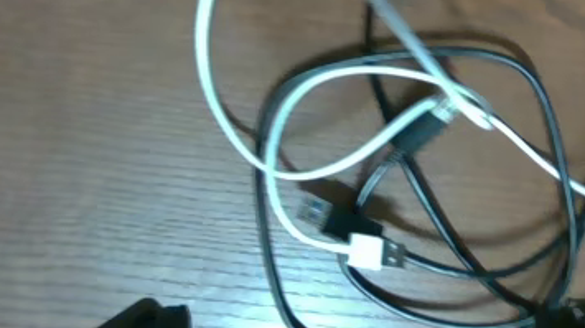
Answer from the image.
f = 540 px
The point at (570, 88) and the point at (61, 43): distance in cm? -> 23.2 cm
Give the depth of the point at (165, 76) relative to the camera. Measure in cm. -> 24.1 cm
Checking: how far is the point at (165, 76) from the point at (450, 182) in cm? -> 13.9 cm
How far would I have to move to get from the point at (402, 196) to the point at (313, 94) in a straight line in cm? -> 6.5 cm
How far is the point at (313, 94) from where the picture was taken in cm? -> 24.3 cm
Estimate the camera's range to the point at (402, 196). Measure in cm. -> 25.3 cm
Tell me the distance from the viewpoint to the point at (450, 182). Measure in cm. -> 25.2 cm
